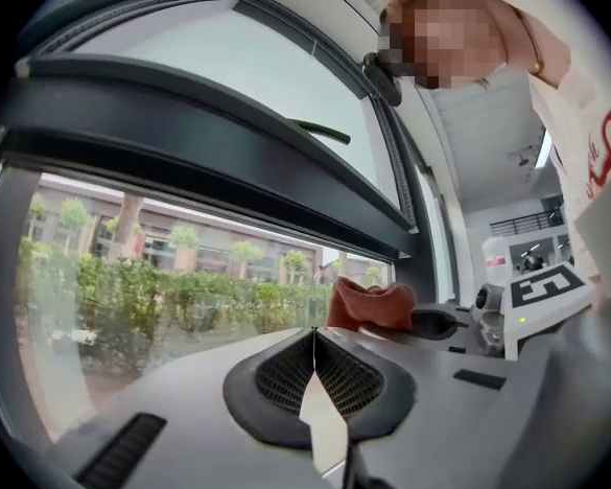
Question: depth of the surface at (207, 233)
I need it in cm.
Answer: about 19.2 cm

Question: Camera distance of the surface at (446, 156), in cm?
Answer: about 164.4 cm

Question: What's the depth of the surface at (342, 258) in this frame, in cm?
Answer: about 32.9 cm

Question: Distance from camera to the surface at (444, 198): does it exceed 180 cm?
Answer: yes

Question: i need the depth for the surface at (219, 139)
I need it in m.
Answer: about 0.122 m

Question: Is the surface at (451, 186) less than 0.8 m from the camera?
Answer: no

